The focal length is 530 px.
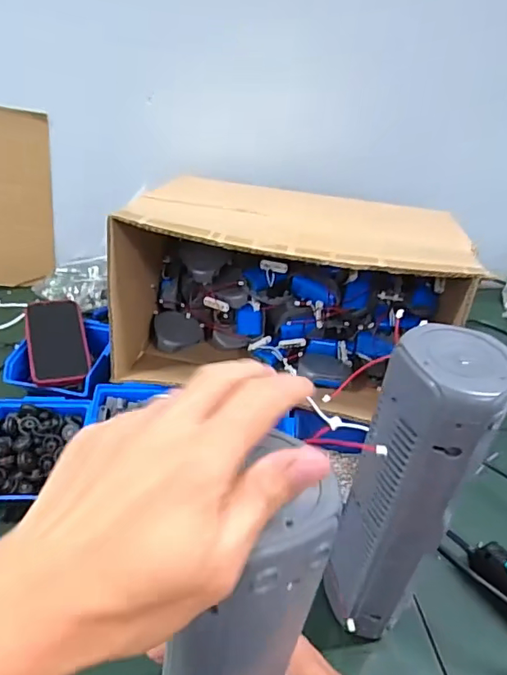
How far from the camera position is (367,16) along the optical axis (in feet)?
4.108

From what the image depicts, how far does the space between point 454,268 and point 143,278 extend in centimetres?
40.8

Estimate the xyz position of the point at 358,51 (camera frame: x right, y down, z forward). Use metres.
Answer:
(0.242, -0.665, 1.277)

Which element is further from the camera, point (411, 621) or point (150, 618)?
point (411, 621)

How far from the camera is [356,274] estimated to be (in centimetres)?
75.4

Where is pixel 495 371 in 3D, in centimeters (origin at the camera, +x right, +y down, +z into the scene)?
(15.7, 2.3, 35.1)

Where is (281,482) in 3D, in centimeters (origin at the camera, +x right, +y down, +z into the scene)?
(1.2, 6.0, 21.7)

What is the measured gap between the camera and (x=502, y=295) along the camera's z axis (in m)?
1.087

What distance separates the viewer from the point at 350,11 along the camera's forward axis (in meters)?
1.267

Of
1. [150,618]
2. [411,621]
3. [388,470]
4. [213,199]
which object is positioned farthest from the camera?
[213,199]

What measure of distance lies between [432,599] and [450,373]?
0.312 metres

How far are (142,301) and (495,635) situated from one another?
0.576 metres

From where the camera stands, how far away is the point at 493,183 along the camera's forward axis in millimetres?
1138

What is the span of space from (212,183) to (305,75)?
79.8 cm

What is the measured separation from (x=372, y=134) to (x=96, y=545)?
131.7 centimetres

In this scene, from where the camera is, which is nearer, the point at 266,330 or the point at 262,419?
the point at 262,419

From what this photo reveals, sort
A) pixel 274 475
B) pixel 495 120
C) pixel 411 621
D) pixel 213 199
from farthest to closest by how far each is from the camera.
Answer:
pixel 495 120 → pixel 213 199 → pixel 411 621 → pixel 274 475

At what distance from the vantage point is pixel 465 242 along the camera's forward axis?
0.645m

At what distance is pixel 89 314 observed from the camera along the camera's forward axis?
2.925ft

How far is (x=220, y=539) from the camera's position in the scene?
0.649 feet

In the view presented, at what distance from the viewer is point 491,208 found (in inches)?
45.25

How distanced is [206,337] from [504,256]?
2.272 feet
